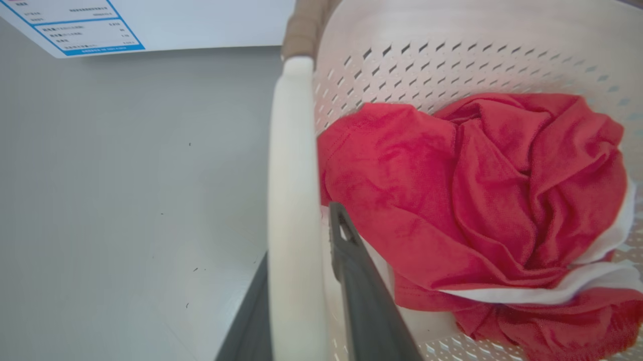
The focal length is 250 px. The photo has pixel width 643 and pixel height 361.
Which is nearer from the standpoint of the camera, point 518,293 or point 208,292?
point 518,293

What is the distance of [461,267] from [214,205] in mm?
218

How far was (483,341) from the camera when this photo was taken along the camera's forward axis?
180mm

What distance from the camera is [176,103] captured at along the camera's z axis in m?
0.253

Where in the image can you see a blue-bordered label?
(76,25)

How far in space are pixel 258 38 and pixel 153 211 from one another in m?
0.192

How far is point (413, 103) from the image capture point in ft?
0.672

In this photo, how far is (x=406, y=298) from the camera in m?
0.193

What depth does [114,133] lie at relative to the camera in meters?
0.239

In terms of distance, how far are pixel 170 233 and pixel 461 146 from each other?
0.274 m

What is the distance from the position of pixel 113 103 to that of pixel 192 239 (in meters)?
0.161

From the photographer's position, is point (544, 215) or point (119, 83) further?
point (119, 83)

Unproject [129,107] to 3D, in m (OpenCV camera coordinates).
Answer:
(-0.194, -0.067, 0.245)

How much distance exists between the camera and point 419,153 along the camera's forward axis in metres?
0.198

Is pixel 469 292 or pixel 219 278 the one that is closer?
pixel 469 292

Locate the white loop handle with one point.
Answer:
[294,200]

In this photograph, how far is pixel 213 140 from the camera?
0.817ft

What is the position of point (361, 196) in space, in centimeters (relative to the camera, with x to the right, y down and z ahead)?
(3.0, 1.7, 17.8)

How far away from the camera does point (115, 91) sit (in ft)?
0.801
